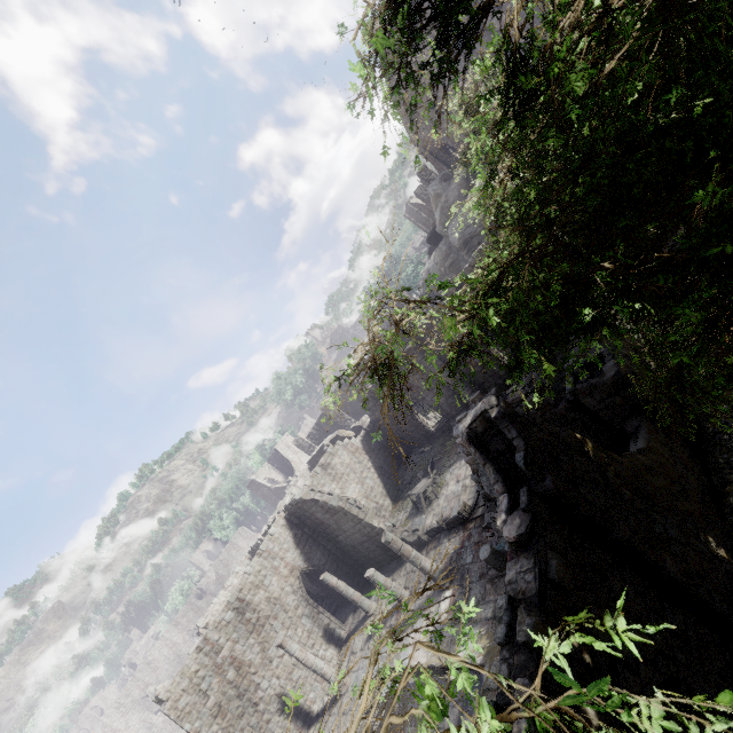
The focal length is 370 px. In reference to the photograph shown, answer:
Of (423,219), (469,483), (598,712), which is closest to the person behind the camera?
(598,712)

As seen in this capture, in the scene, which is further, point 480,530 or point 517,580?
point 480,530

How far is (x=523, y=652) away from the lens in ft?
15.5

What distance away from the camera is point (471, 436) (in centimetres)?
766

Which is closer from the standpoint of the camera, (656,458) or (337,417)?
(656,458)

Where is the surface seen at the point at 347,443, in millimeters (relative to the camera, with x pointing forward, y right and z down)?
(29297, -1511, 6180)

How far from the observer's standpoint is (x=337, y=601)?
23.5 m

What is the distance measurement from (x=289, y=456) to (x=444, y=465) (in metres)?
26.9

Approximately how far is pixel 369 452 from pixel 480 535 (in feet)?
49.2

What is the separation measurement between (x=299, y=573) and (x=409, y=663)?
950 inches

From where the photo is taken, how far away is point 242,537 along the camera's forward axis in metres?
65.1

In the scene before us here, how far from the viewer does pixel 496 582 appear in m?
13.0

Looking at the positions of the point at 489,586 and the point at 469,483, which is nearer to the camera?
the point at 489,586

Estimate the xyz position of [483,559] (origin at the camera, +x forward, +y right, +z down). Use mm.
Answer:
(12859, 4119, 6771)

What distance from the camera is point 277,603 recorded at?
2067 cm

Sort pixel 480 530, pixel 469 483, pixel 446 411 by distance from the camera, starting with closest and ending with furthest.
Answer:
pixel 480 530, pixel 469 483, pixel 446 411

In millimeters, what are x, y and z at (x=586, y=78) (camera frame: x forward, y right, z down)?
(2260, 1359, -1776)

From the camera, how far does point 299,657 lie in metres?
17.1

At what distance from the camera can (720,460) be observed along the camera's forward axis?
9.76 m

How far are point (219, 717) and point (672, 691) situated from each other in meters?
19.5

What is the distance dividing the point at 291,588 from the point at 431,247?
3692 cm

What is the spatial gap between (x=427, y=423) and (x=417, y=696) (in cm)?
2747

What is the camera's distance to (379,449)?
3047 cm
